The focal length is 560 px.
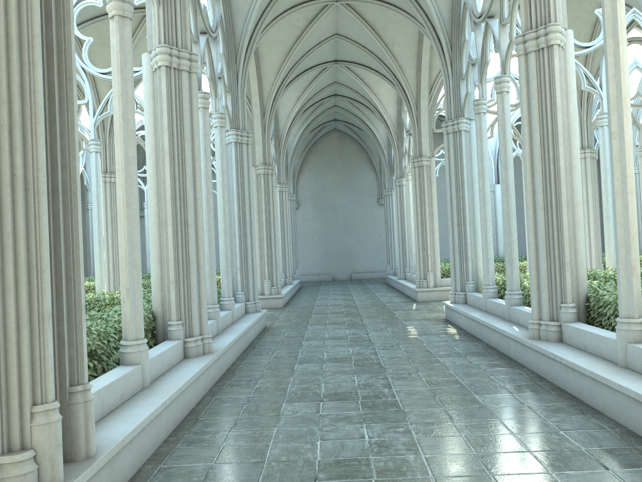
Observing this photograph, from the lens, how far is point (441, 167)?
2862 cm

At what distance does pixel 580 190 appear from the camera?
21.9ft

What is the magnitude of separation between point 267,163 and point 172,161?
9.49 meters

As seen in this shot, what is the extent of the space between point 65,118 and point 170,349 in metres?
3.25

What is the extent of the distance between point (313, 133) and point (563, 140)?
21.6m

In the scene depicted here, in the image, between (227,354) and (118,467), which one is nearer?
(118,467)

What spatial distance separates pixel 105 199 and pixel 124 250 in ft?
38.6

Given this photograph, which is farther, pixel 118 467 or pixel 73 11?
pixel 118 467

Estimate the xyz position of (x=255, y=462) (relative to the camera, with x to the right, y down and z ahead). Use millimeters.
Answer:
(-488, 1645, 4138)

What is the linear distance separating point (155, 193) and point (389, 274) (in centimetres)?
1803

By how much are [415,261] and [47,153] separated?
16.4 m

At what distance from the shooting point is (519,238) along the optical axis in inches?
1121

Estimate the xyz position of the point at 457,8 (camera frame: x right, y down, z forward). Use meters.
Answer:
(2.67, -4.55, 10.88)

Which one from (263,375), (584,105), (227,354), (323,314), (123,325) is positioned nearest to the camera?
(123,325)

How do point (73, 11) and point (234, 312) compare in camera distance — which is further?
point (234, 312)

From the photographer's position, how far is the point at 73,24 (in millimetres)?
3468

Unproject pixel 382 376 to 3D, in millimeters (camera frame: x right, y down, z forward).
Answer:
(736, 1633, 6690)

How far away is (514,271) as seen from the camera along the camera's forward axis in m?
8.35

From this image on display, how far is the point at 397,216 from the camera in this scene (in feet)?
67.5

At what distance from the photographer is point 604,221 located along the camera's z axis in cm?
1133

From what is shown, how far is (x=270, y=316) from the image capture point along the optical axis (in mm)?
13624

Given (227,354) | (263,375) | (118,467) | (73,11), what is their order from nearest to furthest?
(73,11), (118,467), (263,375), (227,354)

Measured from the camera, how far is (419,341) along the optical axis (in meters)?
9.03
